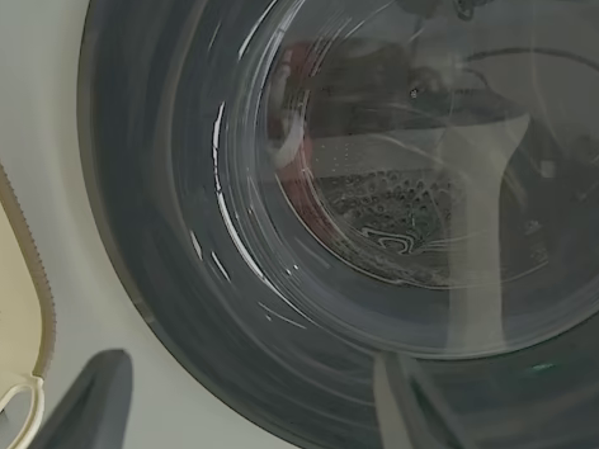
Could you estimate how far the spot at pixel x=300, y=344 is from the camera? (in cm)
46.3 centimetres
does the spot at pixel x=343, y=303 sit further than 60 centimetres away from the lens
no
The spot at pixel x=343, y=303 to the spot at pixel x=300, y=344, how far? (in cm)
5.0 centimetres
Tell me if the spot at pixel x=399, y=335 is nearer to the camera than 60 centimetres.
yes
